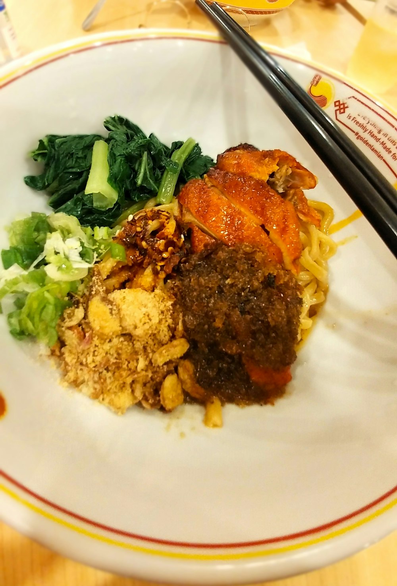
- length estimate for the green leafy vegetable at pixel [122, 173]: 3.5 inches
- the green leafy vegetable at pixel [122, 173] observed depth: 8.7 inches
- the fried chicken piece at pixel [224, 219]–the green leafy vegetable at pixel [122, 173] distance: 2.3 inches
